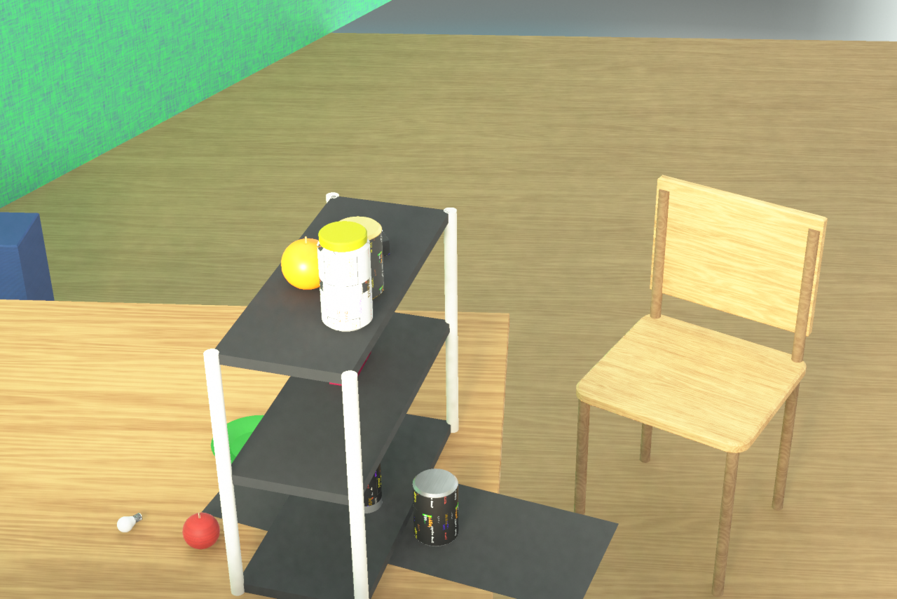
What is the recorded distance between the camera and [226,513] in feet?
7.403

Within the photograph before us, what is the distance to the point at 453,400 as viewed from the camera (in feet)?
8.749

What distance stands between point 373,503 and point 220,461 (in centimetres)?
36.3

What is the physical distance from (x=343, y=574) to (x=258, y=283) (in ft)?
8.449

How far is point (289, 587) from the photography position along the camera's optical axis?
233.3 centimetres

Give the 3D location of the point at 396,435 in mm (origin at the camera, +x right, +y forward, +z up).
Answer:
(-93, 2670, -244)

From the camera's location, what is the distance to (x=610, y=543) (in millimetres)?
3732

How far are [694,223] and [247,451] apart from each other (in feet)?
5.408

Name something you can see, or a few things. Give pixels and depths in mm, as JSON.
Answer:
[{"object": "bulb", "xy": [128, 522], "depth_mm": 2465}]

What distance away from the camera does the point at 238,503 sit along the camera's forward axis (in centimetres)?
253.9

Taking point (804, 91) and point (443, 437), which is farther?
point (804, 91)

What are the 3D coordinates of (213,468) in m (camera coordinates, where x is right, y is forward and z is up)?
(-0.416, 2.623, -0.298)

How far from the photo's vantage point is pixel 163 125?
5.892 meters

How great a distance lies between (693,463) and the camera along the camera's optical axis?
4008 mm

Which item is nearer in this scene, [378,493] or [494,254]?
[378,493]

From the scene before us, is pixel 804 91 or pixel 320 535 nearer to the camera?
pixel 320 535

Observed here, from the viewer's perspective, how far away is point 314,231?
7.939 ft

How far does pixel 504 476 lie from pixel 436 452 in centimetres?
136.9
